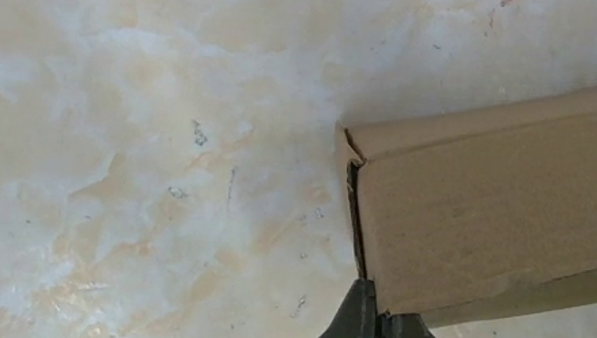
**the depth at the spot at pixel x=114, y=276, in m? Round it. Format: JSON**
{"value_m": 0.25}

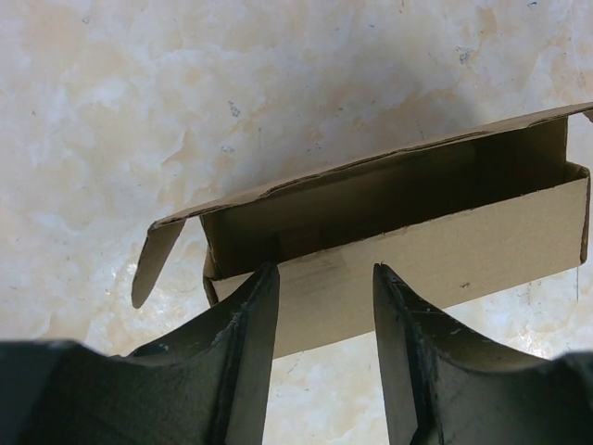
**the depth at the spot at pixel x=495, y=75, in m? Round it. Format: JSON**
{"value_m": 0.26}

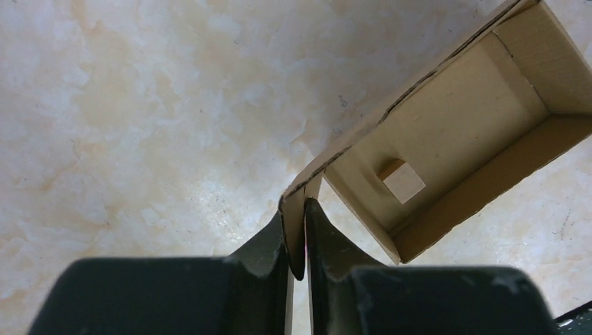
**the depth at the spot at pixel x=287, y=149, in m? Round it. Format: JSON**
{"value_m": 0.26}

